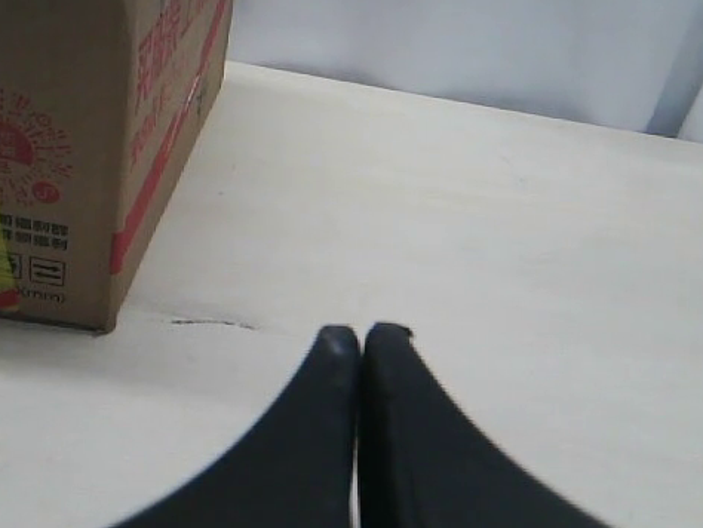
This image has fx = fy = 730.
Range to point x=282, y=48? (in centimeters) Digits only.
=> 64
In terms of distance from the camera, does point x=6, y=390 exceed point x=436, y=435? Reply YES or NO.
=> YES
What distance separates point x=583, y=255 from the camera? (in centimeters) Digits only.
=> 50
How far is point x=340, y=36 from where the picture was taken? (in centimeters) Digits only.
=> 64
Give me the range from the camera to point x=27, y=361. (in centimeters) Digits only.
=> 34
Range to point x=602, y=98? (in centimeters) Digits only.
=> 67
